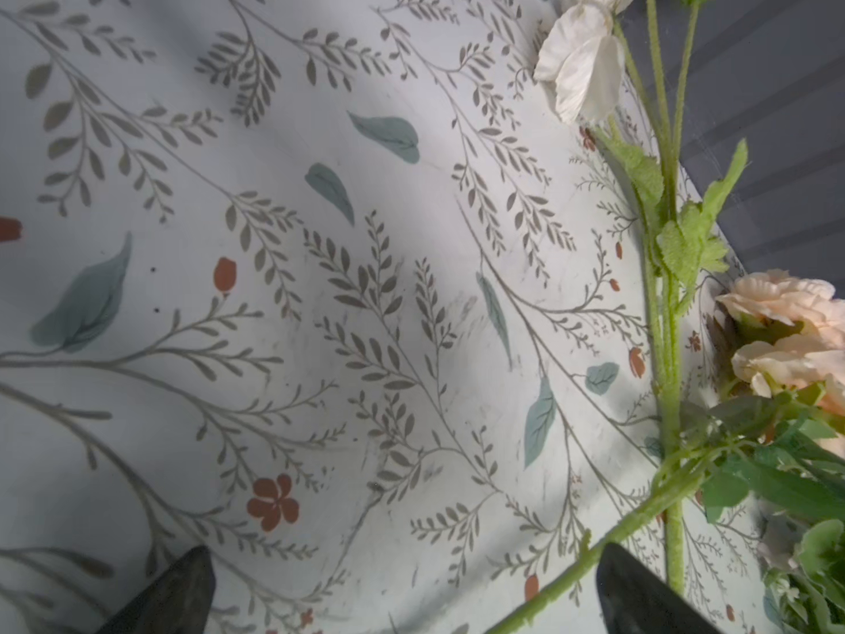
- Aim at the green stem seen at x=539, y=591 image vertical direction: down
- the green stem seen at x=539, y=591 forward distance from tips along the approach axis: 1.3 inches
- end effector lateral offset to the green stem seen at x=539, y=591: right 2.1 inches
